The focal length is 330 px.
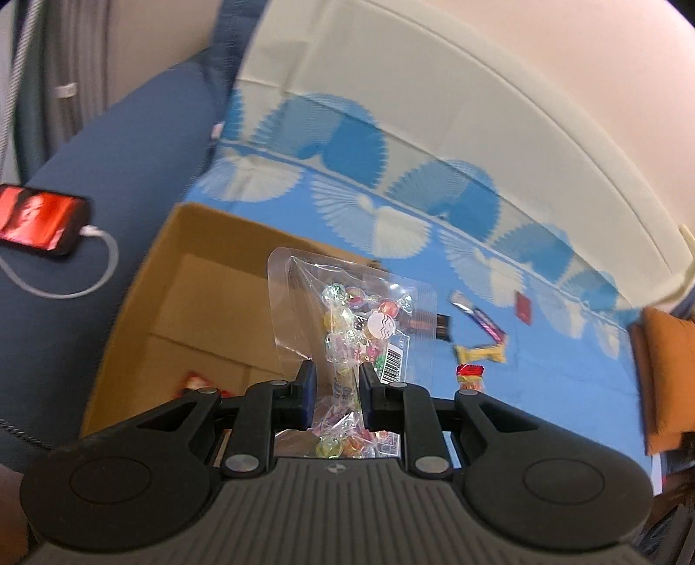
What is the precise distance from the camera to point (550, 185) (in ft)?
1.94

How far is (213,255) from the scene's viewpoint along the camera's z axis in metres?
0.43

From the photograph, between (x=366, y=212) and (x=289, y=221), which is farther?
(x=366, y=212)

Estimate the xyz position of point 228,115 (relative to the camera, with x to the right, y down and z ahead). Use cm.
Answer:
(-20.8, -32.4, 51.3)

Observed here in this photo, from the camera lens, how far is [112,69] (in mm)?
583

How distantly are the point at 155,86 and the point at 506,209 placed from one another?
0.76 m

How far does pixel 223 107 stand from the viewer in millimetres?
499

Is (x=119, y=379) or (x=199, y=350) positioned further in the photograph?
(x=199, y=350)

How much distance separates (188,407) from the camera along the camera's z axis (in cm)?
8.3

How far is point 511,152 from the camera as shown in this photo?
1.833 ft

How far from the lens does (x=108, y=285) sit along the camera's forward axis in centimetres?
28.5

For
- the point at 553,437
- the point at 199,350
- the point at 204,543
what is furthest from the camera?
the point at 199,350

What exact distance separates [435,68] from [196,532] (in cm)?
64.0

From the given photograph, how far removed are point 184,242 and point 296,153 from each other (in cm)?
31.2

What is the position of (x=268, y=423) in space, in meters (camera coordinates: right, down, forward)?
(-0.018, 0.033, 0.075)

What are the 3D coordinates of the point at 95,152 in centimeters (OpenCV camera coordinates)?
(-31.5, -17.7, 30.0)

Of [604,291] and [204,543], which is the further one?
[604,291]

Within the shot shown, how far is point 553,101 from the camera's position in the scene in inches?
18.26

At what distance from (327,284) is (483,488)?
0.13m

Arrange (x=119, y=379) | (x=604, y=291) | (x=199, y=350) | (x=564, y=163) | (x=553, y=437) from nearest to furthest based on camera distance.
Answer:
1. (x=553, y=437)
2. (x=119, y=379)
3. (x=199, y=350)
4. (x=564, y=163)
5. (x=604, y=291)

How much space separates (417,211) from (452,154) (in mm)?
154

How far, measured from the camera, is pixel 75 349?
243 mm

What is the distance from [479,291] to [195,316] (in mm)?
561
